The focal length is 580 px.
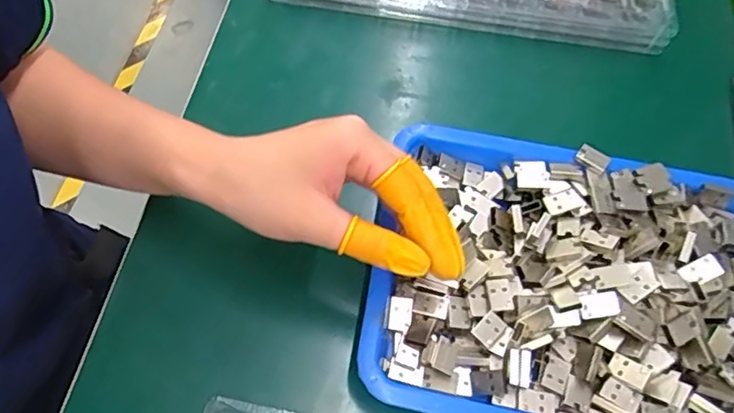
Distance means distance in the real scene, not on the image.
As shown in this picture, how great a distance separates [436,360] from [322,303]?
0.073m

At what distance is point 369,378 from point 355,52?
0.249 metres

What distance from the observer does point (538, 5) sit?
17.32 inches

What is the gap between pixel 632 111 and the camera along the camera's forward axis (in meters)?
0.457

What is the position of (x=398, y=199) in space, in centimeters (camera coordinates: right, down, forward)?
(1.3, -0.4, 28.0)

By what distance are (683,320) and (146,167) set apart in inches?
11.34

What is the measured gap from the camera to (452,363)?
31.7 cm

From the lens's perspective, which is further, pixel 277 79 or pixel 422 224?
pixel 277 79

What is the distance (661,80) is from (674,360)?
238mm

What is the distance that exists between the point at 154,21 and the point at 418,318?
1336mm

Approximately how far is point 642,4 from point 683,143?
4.10 inches

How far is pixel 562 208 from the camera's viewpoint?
349 mm

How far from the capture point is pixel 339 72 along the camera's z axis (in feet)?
1.395

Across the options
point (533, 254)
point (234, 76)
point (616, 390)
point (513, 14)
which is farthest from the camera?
point (513, 14)

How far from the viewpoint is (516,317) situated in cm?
32.0

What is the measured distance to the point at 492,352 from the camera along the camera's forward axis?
31.7cm

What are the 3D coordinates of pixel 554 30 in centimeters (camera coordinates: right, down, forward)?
(13.4, -13.1, 44.9)

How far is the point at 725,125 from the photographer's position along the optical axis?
0.450 m

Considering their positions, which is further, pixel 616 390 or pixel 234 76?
pixel 234 76

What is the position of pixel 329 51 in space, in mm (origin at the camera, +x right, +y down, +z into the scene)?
(-31, -118, 434)

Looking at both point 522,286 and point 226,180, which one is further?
point 522,286

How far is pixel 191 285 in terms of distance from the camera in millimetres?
332

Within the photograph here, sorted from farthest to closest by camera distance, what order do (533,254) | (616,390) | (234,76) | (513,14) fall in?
(513,14) > (234,76) > (533,254) > (616,390)
